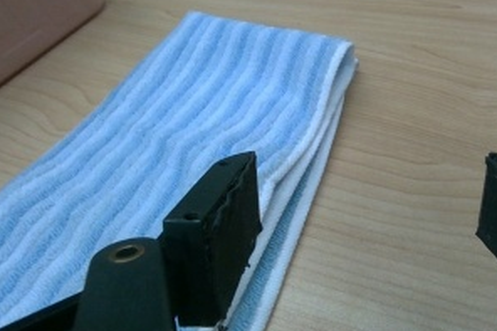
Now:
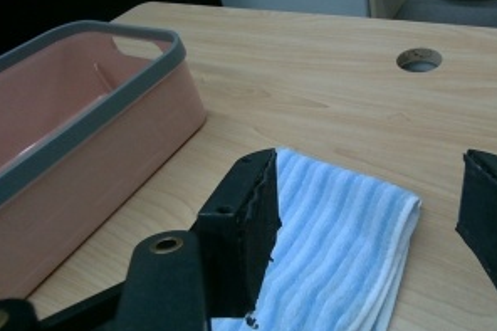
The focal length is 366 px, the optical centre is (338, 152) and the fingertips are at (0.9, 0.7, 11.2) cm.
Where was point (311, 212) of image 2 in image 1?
[229, 75]
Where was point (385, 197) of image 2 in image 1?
[314, 46]
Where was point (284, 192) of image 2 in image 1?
[196, 56]
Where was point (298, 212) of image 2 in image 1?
[212, 76]
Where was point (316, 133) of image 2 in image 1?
[238, 12]
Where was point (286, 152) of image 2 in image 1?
[197, 14]
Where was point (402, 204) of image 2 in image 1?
[333, 48]
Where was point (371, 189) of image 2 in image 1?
[299, 41]
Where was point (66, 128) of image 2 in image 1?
out of view
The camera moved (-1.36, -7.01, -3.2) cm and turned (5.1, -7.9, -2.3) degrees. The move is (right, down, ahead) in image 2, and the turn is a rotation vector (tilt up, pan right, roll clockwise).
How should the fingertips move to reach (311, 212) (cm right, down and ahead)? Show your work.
Same point in image 1: (229, 75)
Lens distortion: small
With the camera's turn undone = (229, 75) rotated by (-5.1, 7.9, 2.3) degrees = (286, 107)
Parallax in y = 107 - 212 = -105 px
Pixels from centre = 107 - 152 = -45 px
Depth = (focal length · move down - pixels from centre · move ahead) / parallax = (366 · (-7.01) - (-45) · (-3.2)) / (-105) = (-2565.66 - 144) / (-105) = -2709.66 / (-105) = 25.8 cm
Right of the camera = (x - centre x) · depth / focal length = (311 - 338) · 25.8 / 366 = -1.9 cm
Down from the camera = (y - centre y) · depth / focal length = (212 - 152) · 25.8 / 366 = 4.2 cm
From the fingertips = (right, down, depth) - fingertips = (-1.9, 4.2, 25.8) - (0.9, 0.7, 11.2) = (-2.8, 3.5, 14.6) cm
Between the fingers? no
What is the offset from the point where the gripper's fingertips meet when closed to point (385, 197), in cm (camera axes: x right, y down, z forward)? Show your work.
Same point in image 1: (314, 46)
Lens distortion: small
With the camera's turn undone = (314, 46) rotated by (-5.1, 7.9, 2.3) degrees = (368, 81)
Parallax in y = 81 - 197 = -116 px
Pixels from centre = 81 - 152 = -71 px
Depth = (focal length · move down - pixels from centre · move ahead) / parallax = (366 · (-7.01) - (-71) · (-3.2)) / (-116) = (-2565.66 - 227.2) / (-116) = -2792.86 / (-116) = 24.1 cm
Right of the camera = (x - centre x) · depth / focal length = (385 - 338) · 24.1 / 366 = 3.1 cm
Down from the camera = (y - centre y) · depth / focal length = (197 - 152) · 24.1 / 366 = 3.0 cm
From the fingertips = (right, down, depth) - fingertips = (3.1, 3.0, 24.1) - (0.9, 0.7, 11.2) = (2.2, 2.3, 12.9) cm
Between the fingers? no
